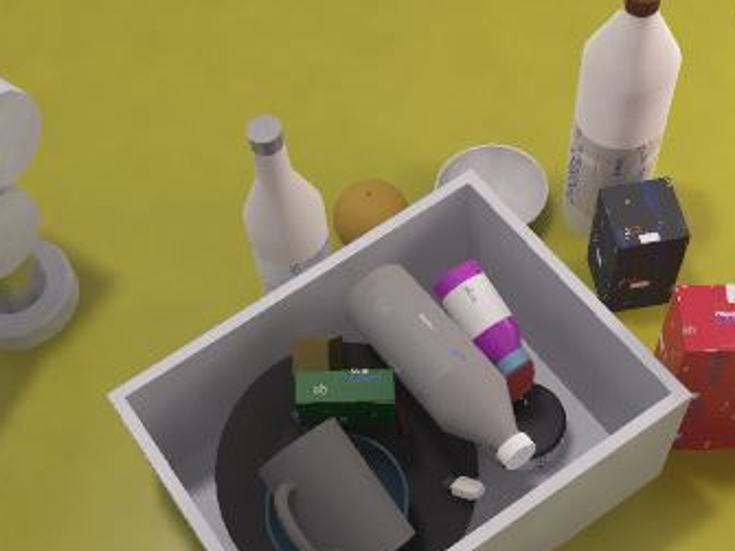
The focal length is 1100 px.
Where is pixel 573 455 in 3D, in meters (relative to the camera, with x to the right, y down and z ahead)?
(0.201, 0.176, 1.071)

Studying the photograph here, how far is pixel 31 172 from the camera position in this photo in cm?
132.1

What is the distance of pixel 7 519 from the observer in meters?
1.079

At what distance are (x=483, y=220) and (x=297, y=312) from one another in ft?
0.660

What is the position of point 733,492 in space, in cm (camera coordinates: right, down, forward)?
(34.7, 20.7, 104.2)

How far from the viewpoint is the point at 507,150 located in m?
1.241

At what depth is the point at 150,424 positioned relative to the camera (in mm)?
1010

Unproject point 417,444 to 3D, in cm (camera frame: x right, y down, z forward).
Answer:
(4.7, 15.6, 100.8)

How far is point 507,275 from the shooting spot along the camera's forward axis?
1.088m

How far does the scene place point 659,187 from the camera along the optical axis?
3.573 ft

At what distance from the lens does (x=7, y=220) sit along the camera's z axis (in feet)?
3.464

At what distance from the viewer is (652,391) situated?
0.948m

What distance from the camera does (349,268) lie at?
1031 millimetres
